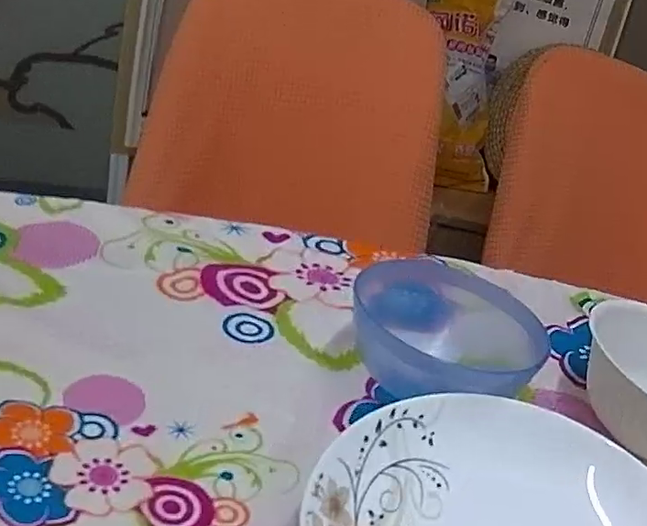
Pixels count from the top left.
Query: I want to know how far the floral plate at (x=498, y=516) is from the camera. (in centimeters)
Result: 27.3
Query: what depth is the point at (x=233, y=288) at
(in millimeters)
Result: 385
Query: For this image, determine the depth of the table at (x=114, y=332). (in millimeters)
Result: 328
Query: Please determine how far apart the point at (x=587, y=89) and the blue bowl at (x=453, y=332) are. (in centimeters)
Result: 69.0
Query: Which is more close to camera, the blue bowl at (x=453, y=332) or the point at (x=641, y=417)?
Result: point at (x=641, y=417)
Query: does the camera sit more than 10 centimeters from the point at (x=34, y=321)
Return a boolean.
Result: True
